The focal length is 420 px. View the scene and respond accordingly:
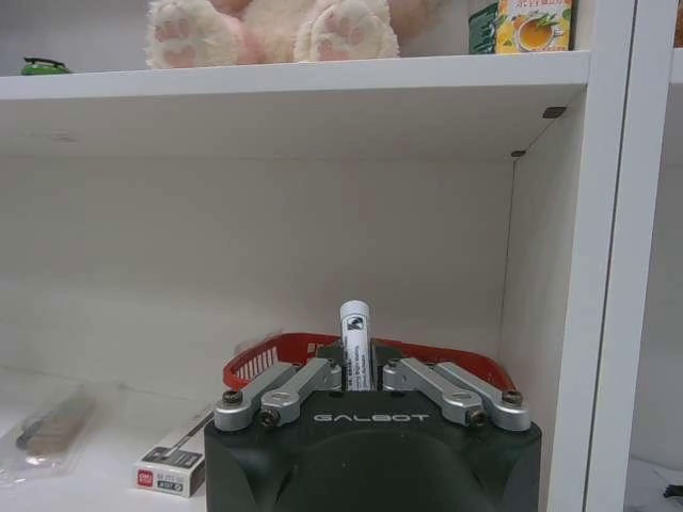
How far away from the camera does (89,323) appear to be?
0.598 metres

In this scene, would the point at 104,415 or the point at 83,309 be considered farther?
the point at 83,309

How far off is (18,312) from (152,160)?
1.071 ft

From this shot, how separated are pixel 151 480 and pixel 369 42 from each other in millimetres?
401

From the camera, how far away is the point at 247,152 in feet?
1.552

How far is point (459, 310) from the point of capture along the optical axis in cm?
47.0

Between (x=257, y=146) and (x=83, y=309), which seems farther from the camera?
(x=83, y=309)

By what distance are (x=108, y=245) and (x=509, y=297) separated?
522 millimetres

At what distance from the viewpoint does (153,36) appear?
30.5 cm

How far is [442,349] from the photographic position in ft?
1.522

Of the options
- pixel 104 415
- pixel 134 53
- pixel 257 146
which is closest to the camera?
pixel 257 146

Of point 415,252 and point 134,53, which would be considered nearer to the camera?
point 415,252

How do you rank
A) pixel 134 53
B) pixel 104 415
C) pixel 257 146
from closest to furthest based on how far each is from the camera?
pixel 257 146
pixel 104 415
pixel 134 53

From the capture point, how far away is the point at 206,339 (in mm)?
550

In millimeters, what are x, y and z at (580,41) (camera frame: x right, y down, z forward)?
(142, -126, 242)

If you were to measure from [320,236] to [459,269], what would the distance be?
16.5 cm

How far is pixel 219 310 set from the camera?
0.543m

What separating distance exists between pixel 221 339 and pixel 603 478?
43.3cm

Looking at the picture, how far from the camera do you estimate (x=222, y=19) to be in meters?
0.304

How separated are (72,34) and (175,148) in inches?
11.20

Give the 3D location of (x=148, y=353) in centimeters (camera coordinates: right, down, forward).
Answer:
(-25.7, 13.3, 57.4)

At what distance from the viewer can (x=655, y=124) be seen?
217 millimetres

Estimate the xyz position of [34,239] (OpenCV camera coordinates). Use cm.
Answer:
(-44.5, -2.6, 61.6)
